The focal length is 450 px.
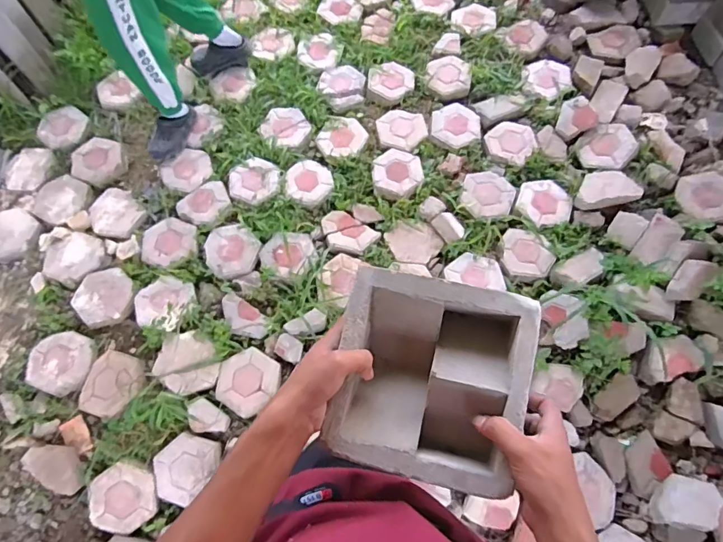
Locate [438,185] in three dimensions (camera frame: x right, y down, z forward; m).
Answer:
(0.302, -0.337, 1.752)

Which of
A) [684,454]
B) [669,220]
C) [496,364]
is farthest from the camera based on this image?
[669,220]

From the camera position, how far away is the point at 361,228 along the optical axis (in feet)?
5.54

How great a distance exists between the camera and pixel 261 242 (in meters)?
1.67

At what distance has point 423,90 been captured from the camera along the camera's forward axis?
1.93 meters

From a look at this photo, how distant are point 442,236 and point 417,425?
1259mm

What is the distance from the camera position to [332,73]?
1967mm

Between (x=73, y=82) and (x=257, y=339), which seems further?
(x=73, y=82)

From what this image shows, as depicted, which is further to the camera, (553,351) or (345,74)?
(345,74)

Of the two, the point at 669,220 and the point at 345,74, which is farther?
the point at 345,74

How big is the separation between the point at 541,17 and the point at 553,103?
0.49 meters

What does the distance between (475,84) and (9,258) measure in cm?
197.7

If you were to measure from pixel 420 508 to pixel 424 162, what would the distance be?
1.48m

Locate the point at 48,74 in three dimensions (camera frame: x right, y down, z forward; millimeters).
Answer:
(-1481, -932, 2115)

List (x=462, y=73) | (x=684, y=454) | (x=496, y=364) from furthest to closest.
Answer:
(x=462, y=73) → (x=684, y=454) → (x=496, y=364)

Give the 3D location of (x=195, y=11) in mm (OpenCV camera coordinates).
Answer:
(-653, -1020, 1756)

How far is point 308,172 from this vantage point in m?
1.78

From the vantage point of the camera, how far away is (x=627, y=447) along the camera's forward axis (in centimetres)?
137.3

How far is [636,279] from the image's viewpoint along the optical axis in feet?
4.84

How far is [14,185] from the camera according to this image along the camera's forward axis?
1.79 metres

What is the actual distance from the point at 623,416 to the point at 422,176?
1.07 m

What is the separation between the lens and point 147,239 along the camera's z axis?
1.68 metres

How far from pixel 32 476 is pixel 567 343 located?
1.75 meters
